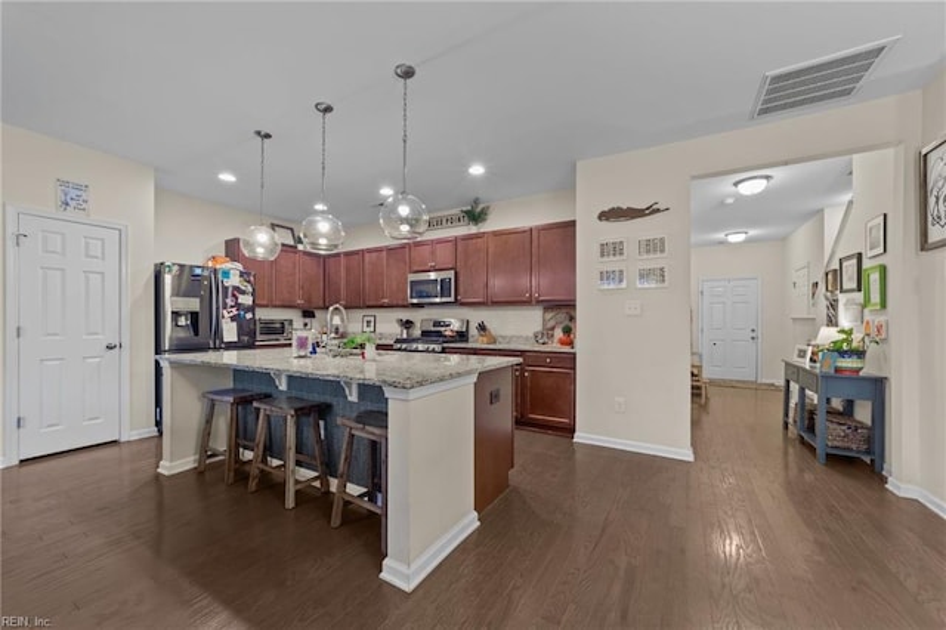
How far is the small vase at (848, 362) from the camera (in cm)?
306.6
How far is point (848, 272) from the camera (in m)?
3.65
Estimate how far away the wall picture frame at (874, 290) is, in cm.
294.5
